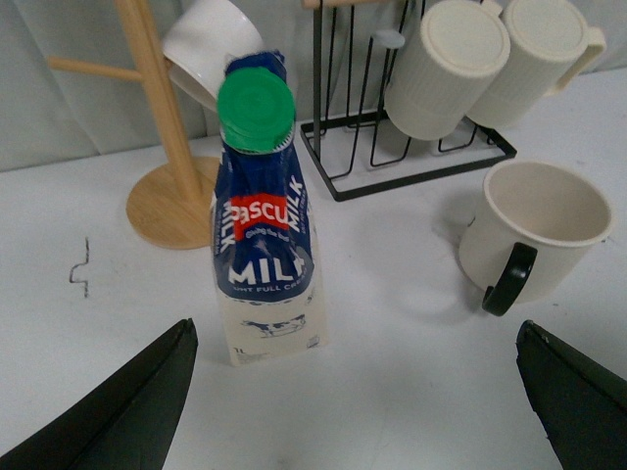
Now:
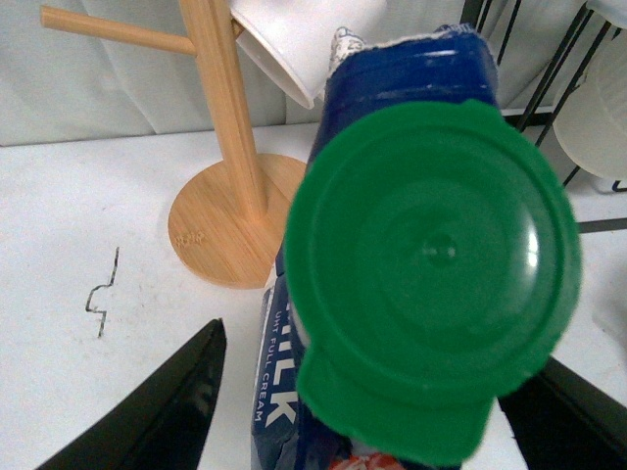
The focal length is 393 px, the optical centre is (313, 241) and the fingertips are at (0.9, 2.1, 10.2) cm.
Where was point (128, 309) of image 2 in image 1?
[105, 276]
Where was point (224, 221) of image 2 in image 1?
[171, 205]
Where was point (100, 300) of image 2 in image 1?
[80, 274]
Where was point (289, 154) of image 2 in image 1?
[212, 155]
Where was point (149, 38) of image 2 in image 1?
[108, 72]
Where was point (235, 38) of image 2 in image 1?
[168, 70]
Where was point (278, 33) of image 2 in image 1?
[197, 64]
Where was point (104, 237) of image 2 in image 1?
[73, 232]
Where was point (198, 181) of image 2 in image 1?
[145, 181]
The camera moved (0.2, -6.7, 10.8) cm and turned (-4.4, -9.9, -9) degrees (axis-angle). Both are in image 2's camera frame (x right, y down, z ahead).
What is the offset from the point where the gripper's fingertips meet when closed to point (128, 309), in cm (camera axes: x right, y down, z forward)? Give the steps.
In image 1: (105, 276)
Lens distortion: small
With the camera's turn undone = (105, 276) rotated by (4.4, 9.9, 9) degrees = (185, 219)
Parallax in y = 219 − 309 = -90 px
Pixels from centre = 219 − 241 = -22 px
Depth = (focal length × move down − pixels from centre × move ahead) ÷ parallax = (393 × (-6.7) − (-22) × 10.8) ÷ (-90) = (-2633.1 − (-237.6)) ÷ (-90) = -2395.5 ÷ (-90) = 26.6 cm
Right of the camera = (x − centre x) × depth ÷ focal length = (128 − 313) × 26.6 ÷ 393 = -12.5 cm
Down from the camera = (y − centre y) × depth ÷ focal length = (309 − 241) × 26.6 ÷ 393 = 4.6 cm
From the fingertips = (right, down, depth) − fingertips = (-12.5, 4.6, 26.6) − (0.9, 2.1, 10.2) = (-13.4, 2.5, 16.4) cm
Would closing now pinch that exact spot? no
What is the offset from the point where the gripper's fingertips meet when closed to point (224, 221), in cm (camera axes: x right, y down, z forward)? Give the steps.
In image 1: (171, 205)
Lens distortion: small
With the camera's turn undone = (171, 205) rotated by (4.4, 9.9, 9) degrees = (252, 161)
Parallax in y = 161 − 221 = -60 px
Pixels from centre = 161 − 241 = -80 px
Depth = (focal length × move down − pixels from centre × move ahead) ÷ parallax = (393 × (-6.7) − (-80) × 10.8) ÷ (-60) = (-2633.1 − (-864)) ÷ (-60) = -1769.1 ÷ (-60) = 29.5 cm
Right of the camera = (x − centre x) × depth ÷ focal length = (224 − 313) × 29.5 ÷ 393 = -6.7 cm
Down from the camera = (y − centre y) × depth ÷ focal length = (221 − 241) × 29.5 ÷ 393 = -1.5 cm
From the fingertips = (right, down, depth) − fingertips = (-6.7, -1.5, 29.5) − (0.9, 2.1, 10.2) = (-7.6, -3.6, 19.3) cm
Would closing now pinch that exact spot? no
